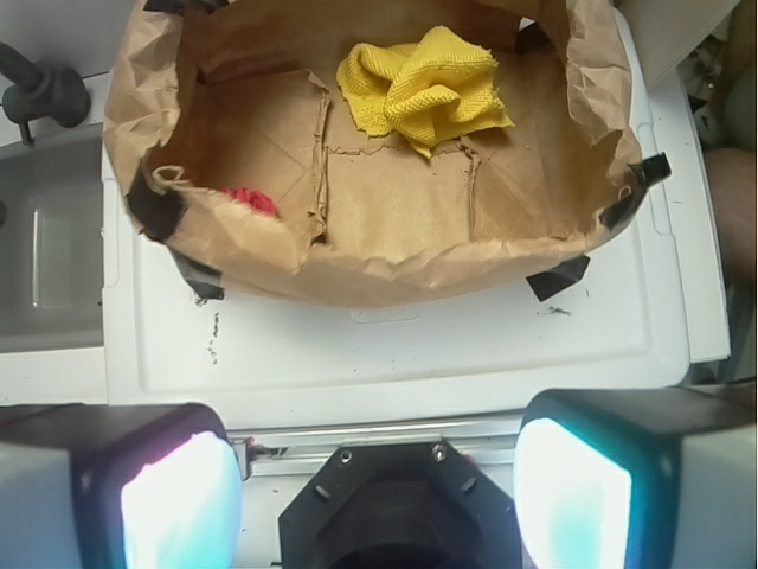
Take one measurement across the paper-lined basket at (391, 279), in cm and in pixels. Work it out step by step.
Real size ≈ 23.3 cm
Edge pixels: (108, 153), (641, 153)
Size in the image = 641 - 108 = 533 px
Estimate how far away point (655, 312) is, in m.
0.258
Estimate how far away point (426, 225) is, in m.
0.272
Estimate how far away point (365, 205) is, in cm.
27.6
